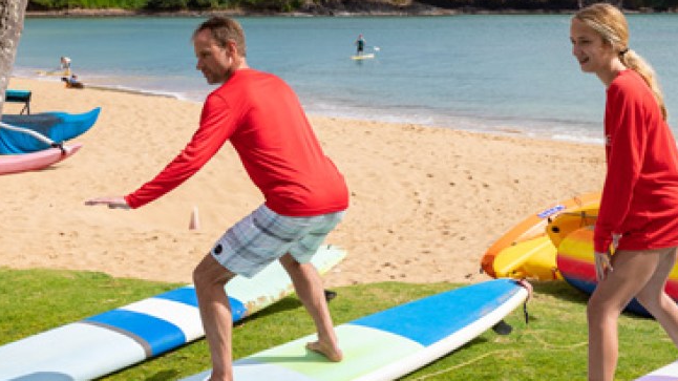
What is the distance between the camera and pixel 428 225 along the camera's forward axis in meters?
13.3

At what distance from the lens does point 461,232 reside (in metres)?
12.8

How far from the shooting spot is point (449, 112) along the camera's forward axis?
32.7 m

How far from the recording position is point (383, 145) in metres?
21.6

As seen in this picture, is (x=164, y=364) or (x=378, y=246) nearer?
(x=164, y=364)

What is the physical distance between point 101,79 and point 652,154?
4040 centimetres

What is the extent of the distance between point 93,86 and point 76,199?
24.7 meters

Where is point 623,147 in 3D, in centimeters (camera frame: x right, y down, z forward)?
(108, -16, 389)

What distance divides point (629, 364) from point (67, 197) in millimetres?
10428

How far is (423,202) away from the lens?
15093mm

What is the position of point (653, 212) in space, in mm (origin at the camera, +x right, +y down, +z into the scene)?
(1236, 86, 4032)

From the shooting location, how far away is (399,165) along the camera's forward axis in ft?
61.3

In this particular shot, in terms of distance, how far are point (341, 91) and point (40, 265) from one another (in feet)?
99.8

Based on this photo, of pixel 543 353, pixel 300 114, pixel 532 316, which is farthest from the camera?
pixel 532 316

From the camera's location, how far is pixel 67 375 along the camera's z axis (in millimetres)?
5542

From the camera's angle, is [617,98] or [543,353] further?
[543,353]

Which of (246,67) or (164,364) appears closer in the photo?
(246,67)

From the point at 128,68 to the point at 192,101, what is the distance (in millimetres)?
17481

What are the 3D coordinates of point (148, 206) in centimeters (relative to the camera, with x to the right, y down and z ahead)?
(-265, 22, 1375)

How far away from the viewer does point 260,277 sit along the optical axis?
7175 millimetres

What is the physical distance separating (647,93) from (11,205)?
10563 mm

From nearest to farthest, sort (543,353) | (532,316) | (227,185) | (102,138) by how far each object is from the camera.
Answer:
(543,353), (532,316), (227,185), (102,138)

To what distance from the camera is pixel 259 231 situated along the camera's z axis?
4.57 m
